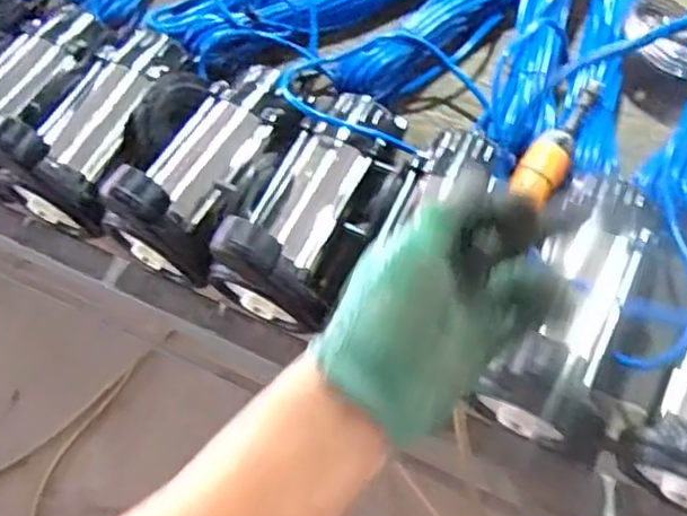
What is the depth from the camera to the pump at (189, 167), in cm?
72.8
